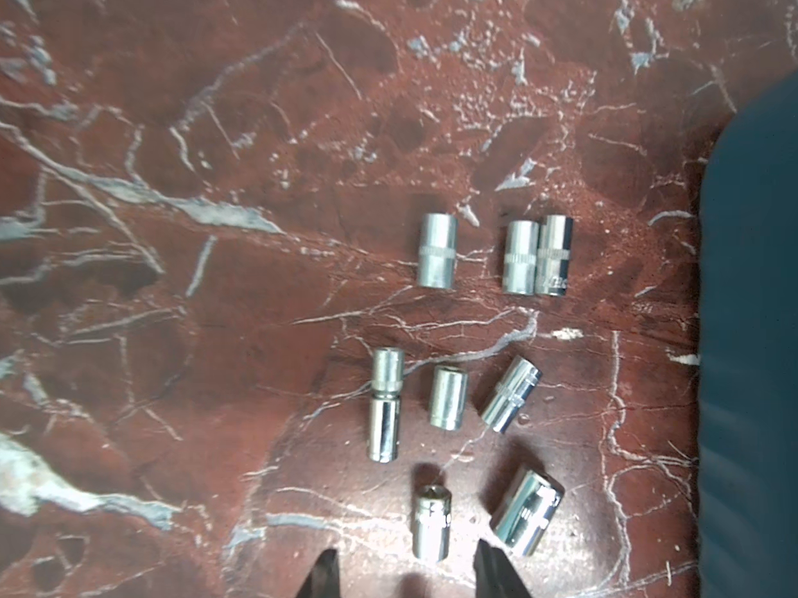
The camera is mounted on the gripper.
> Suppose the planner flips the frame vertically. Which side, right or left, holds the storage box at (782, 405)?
Right.
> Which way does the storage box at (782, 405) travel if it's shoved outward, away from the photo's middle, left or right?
Right.
